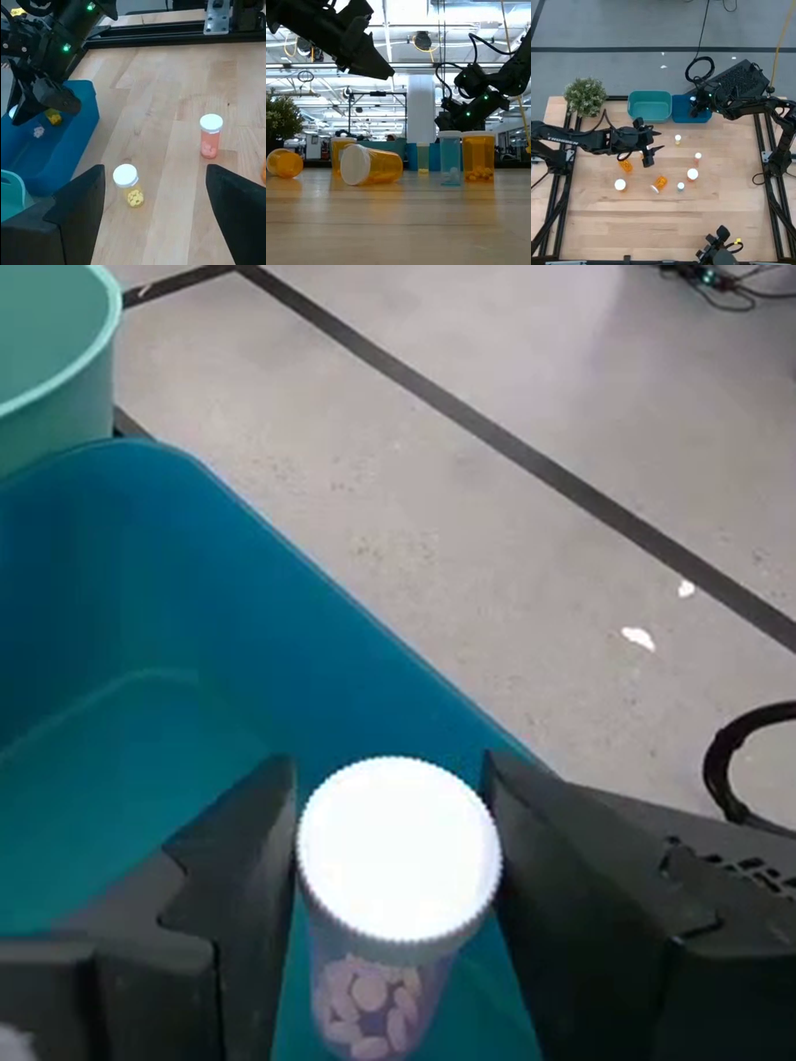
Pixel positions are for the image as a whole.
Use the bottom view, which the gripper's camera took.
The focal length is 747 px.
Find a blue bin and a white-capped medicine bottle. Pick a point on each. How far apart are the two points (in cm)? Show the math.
Blue bin: at (10, 697), depth ~ 17.2 cm
White-capped medicine bottle: at (395, 893), depth ~ 8.9 cm
Gap in the image plane ~ 8.2 cm
Depth gap = 17.2 - 8.9 = 8.3 cm
Total distance = sqrt(gap in the image plane**2 + depth gap**2) = sqrt(8.2**2 + 8.3**2) = 11.7 cm
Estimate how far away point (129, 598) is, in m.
0.176
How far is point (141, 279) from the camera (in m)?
1.925
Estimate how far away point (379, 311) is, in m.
1.892
